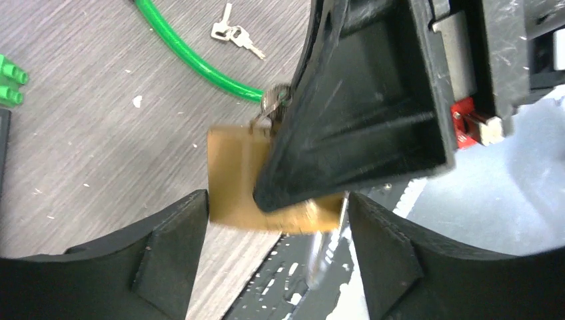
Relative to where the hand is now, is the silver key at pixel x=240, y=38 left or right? Left
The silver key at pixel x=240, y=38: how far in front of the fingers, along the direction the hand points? About 20.0 cm
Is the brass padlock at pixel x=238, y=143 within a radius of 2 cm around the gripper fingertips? Nope
